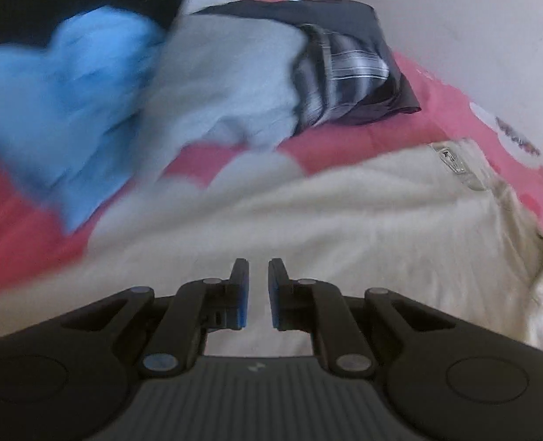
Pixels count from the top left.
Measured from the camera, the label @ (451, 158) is 346 mm away.
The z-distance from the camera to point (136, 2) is 287 mm.
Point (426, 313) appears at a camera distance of 79 mm.
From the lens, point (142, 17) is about 285 mm away.
